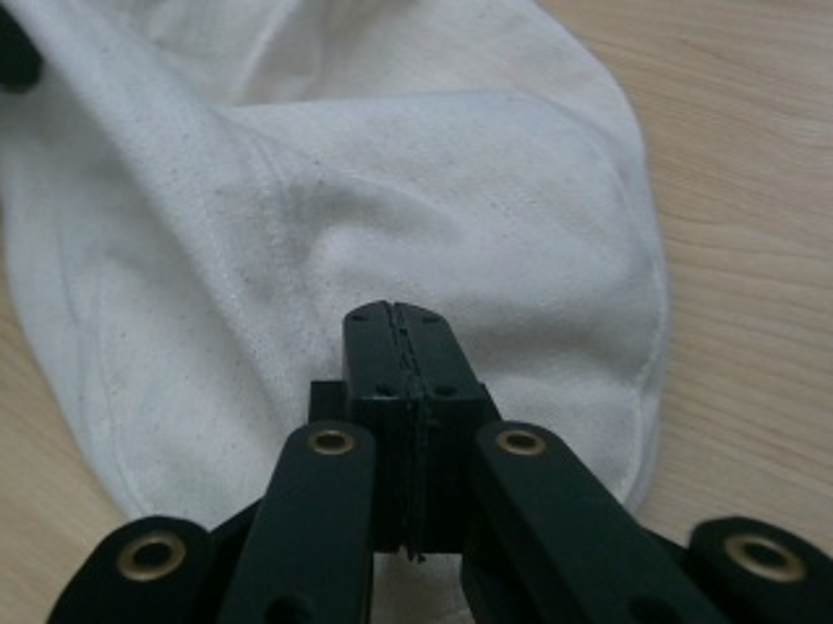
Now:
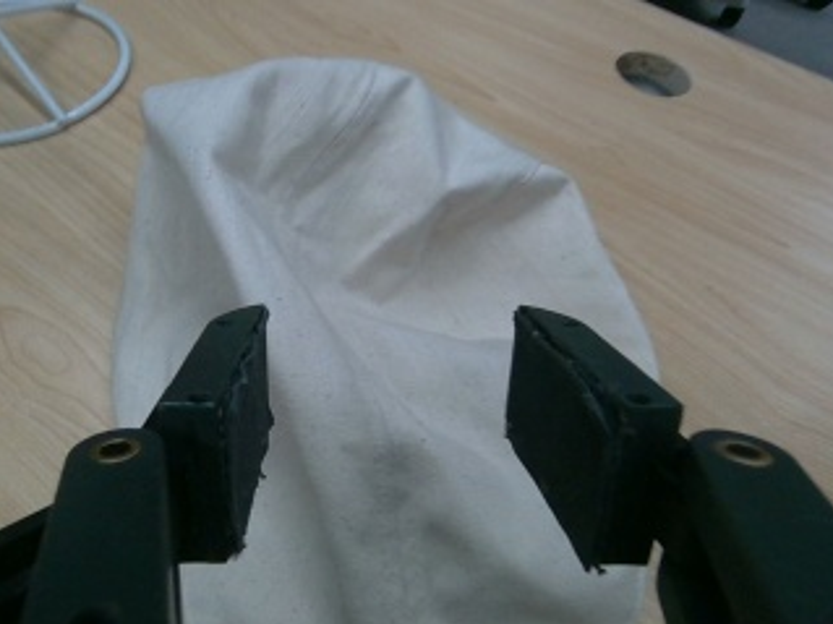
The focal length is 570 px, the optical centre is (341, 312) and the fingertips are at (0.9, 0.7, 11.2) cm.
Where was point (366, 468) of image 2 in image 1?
[253, 214]
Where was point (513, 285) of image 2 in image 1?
[438, 69]
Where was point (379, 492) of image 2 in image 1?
[273, 242]
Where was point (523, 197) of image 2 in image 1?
out of view
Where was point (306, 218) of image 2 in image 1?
[166, 30]
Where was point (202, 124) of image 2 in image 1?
out of view
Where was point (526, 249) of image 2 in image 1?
[438, 24]
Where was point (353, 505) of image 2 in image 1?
[246, 254]
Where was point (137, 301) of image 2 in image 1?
[14, 194]
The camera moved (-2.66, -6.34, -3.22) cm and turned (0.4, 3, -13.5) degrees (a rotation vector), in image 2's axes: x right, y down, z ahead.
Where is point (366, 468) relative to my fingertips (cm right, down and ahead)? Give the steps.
In image 1: (253, 214)
Lens distortion: small
Corrected for the turn = (253, 214) rotated by (-0.4, -3, 13.5) degrees = (248, 196)
Shift in y = 196 - 468 = -272 px
Pixels from centre = 196 - 312 = -116 px
Depth = (focal length × move down - pixels from centre × move ahead) / shift = (570 × (-6.34) - (-116) × (-3.22)) / (-272) = (-3613.8 - 373.52) / (-272) = -3987.32 / (-272) = 14.7 cm
Right of the camera = (x - centre x) × depth / focal length = (366 - 341) × 14.7 / 570 = 0.6 cm
Down from the camera = (y - centre y) × depth / focal length = (468 - 312) × 14.7 / 570 = 4.0 cm
Offset = (right, down, depth) - fingertips = (0.6, 4.0, 14.7) - (0.9, 0.7, 11.2) = (-0.3, 3.3, 3.5) cm
Between the fingers? no
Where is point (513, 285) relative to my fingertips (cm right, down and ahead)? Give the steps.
In image 1: (438, 69)
Lens distortion: small
Corrected for the turn = (438, 69) rotated by (-0.4, -3, 13.5) degrees = (460, 102)
Shift in y = 102 - 285 = -183 px
Pixels from centre = 102 - 312 = -210 px
Depth = (focal length × move down - pixels from centre × move ahead) / shift = (570 × (-6.34) - (-210) × (-3.22)) / (-183) = (-3613.8 - 676.2) / (-183) = -4290 / (-183) = 23.4 cm
Right of the camera = (x - centre x) × depth / focal length = (513 - 341) × 23.4 / 570 = 7.1 cm
Down from the camera = (y - centre y) × depth / focal length = (285 - 312) × 23.4 / 570 = -1.1 cm
Offset = (right, down, depth) - fingertips = (7.1, -1.1, 23.4) - (0.9, 0.7, 11.2) = (6.2, -1.8, 12.2) cm
Between the fingers? no
